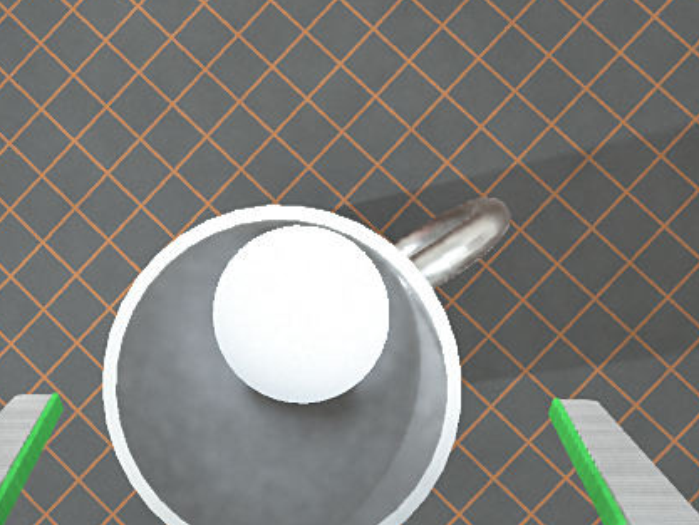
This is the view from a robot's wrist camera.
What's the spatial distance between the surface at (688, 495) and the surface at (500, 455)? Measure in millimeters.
77 millimetres
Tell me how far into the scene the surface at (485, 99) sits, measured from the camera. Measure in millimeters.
215 millimetres
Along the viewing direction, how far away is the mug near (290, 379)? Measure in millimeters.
214 millimetres
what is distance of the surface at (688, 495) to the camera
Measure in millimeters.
229 millimetres
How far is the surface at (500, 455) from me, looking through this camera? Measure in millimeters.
224 millimetres
